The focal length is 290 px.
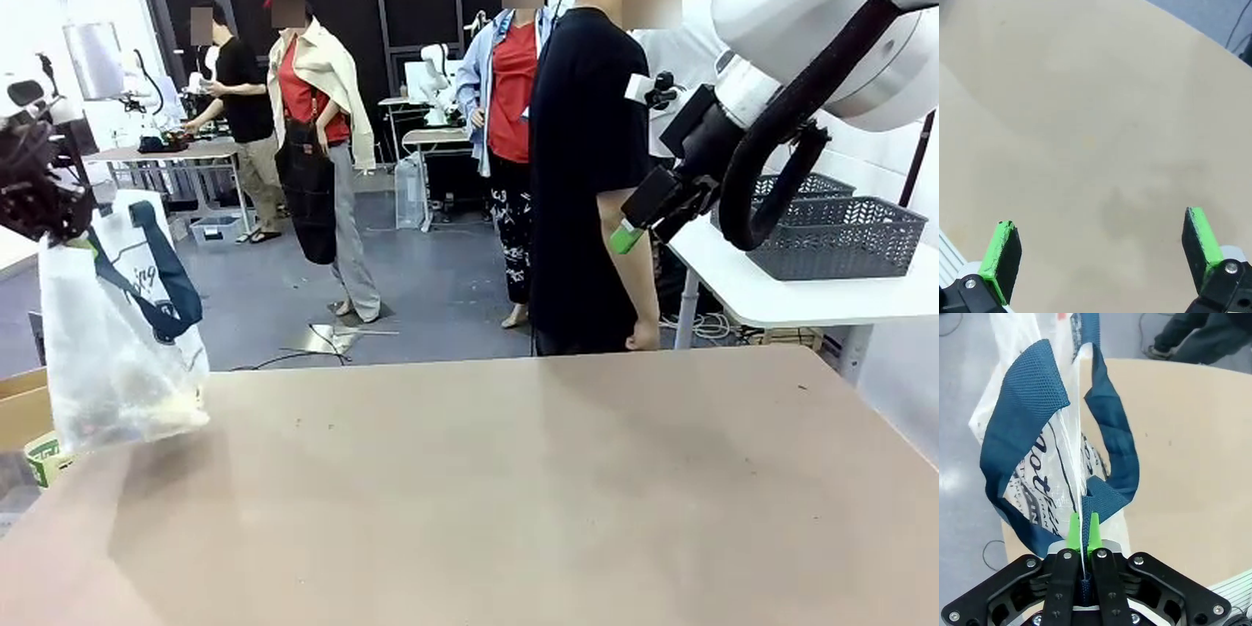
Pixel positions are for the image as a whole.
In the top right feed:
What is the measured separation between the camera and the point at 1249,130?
0.325 meters

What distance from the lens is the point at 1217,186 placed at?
32.5 cm

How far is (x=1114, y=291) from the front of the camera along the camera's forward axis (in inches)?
13.01

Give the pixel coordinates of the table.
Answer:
[1078, 117]

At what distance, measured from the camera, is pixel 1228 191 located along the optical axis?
1.050 feet

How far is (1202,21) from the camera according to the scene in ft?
3.584
